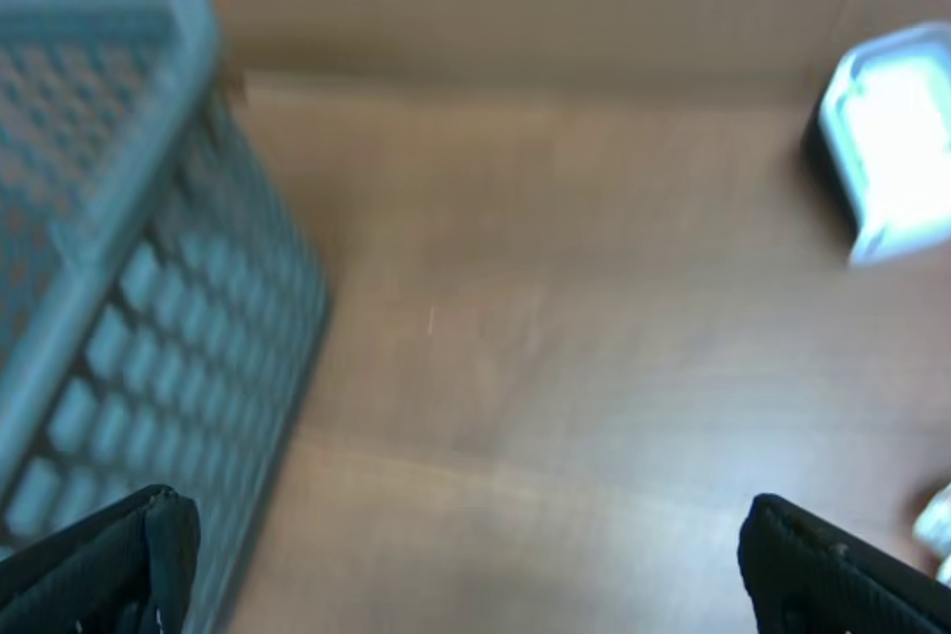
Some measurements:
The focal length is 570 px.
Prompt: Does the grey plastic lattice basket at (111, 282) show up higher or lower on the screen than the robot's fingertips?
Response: Higher.

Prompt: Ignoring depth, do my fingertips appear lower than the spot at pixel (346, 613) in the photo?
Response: No.

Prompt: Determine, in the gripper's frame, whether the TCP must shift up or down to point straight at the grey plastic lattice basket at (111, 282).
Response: Down.

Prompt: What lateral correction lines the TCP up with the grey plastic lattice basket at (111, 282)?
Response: 0.160 metres to the left.

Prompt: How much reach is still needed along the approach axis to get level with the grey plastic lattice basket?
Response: About 0.169 metres.

